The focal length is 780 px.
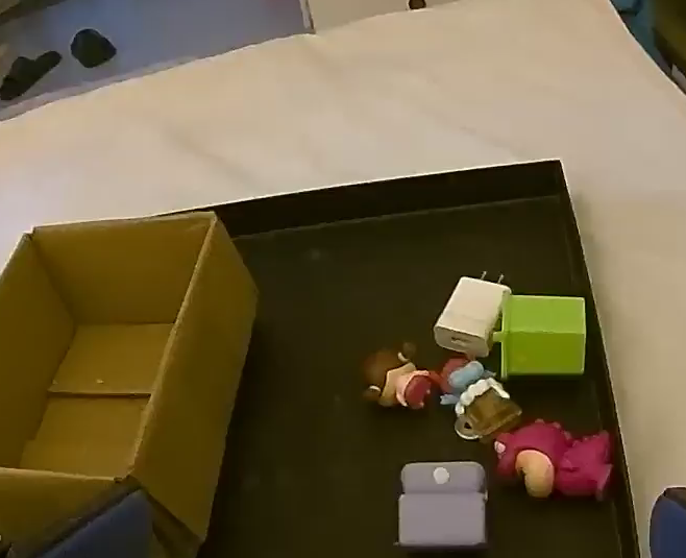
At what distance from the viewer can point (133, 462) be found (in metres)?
0.353

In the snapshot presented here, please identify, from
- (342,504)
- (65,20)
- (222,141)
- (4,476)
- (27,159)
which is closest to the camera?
(4,476)

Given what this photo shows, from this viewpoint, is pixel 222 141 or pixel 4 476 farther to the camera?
pixel 222 141

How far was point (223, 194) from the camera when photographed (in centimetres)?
68.8

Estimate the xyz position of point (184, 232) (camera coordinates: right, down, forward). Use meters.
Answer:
(-0.102, -0.030, 0.488)

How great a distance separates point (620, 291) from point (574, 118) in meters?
0.219

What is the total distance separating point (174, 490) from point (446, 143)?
0.402m

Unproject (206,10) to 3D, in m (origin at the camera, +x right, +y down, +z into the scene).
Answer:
(-0.448, -0.866, 2.386)

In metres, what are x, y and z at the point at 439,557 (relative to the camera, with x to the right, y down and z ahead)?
(0.049, 0.145, 0.383)

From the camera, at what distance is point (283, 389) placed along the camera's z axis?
0.493 m

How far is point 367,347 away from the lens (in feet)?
1.647

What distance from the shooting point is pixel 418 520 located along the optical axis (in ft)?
1.202

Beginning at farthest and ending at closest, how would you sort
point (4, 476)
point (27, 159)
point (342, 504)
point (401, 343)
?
point (27, 159) > point (401, 343) > point (342, 504) > point (4, 476)

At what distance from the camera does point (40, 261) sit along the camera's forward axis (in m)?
0.522

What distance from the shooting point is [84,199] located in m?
0.746

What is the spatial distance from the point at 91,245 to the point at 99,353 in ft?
0.270

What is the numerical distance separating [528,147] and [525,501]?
0.332m

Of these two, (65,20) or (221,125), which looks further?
(65,20)

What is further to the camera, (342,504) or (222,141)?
(222,141)

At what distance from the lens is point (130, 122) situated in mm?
846

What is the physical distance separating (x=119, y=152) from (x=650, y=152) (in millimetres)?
530

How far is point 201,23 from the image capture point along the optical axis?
2318 mm

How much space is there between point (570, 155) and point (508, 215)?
94 mm
